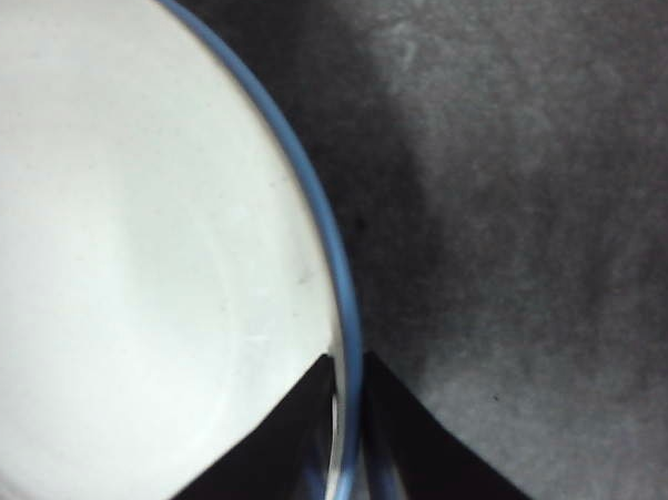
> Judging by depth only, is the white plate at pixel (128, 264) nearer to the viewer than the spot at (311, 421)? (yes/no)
No.
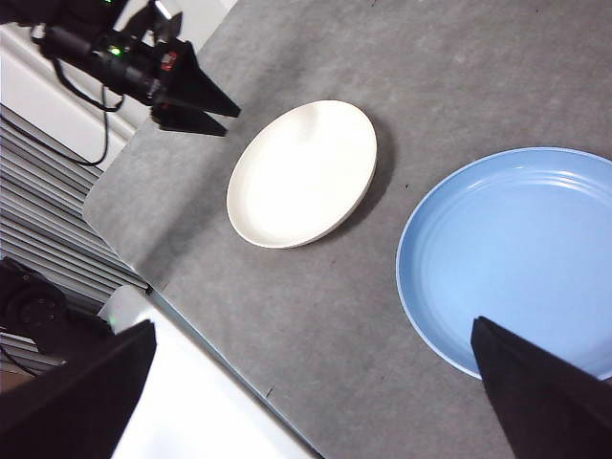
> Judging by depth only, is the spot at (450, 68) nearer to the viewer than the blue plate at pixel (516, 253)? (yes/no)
No.
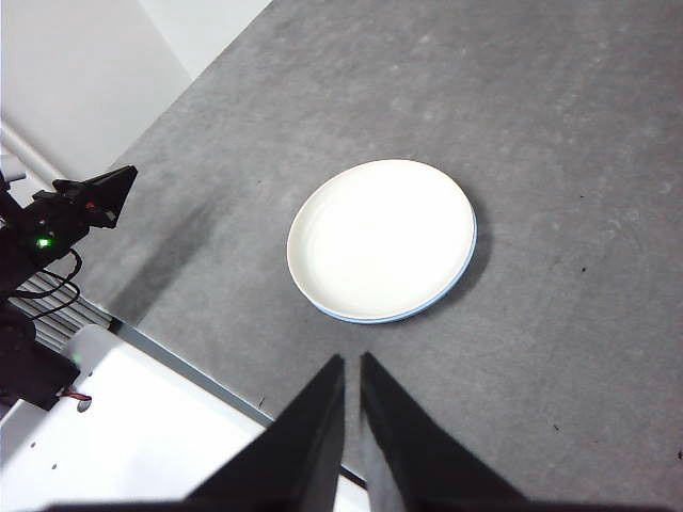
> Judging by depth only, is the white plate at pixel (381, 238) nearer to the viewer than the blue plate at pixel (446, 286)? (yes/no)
No.
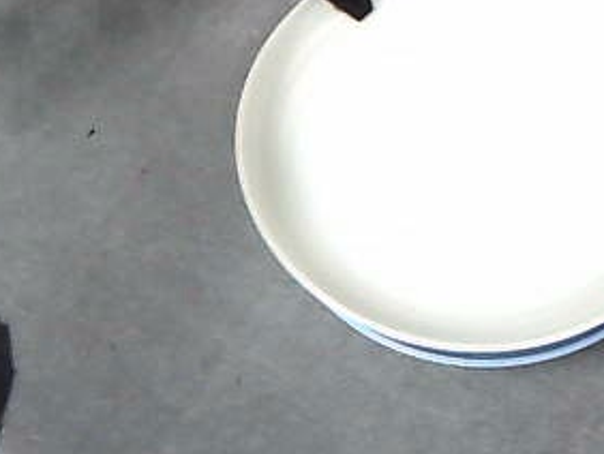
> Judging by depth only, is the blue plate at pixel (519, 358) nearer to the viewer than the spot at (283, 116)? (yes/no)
Yes.
